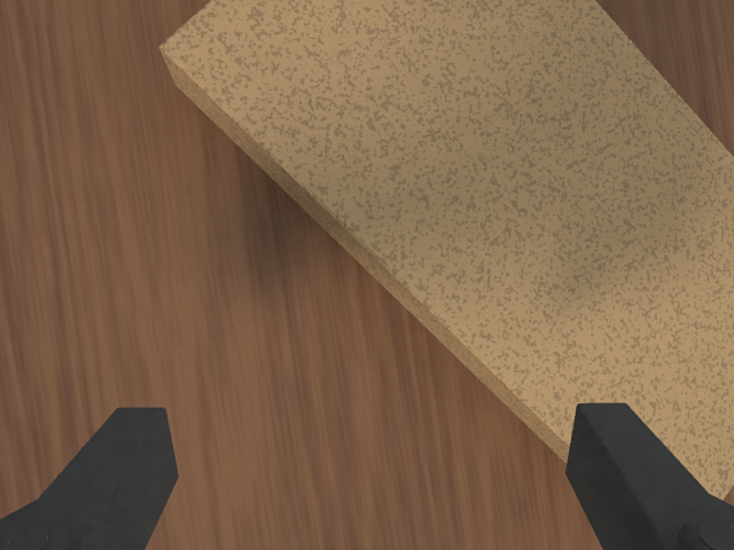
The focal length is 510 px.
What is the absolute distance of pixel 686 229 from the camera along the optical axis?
15.5cm

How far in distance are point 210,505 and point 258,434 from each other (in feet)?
0.079

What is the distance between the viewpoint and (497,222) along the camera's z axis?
14.3 centimetres

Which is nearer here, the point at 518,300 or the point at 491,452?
the point at 518,300

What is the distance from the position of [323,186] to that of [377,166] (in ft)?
0.051

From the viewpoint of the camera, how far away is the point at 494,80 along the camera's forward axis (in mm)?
145

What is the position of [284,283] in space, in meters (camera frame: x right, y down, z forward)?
(-0.025, 0.003, 0.157)

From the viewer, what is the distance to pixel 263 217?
0.156 metres

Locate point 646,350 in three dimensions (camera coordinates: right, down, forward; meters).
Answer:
(0.082, 0.022, 0.151)

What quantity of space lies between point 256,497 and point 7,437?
71 millimetres

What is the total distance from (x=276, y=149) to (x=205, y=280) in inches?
1.84

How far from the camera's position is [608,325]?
0.149 metres

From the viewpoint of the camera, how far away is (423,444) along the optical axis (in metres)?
0.163

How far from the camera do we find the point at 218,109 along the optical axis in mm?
135

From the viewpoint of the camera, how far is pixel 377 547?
16.0 centimetres

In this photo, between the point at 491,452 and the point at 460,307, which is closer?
the point at 460,307
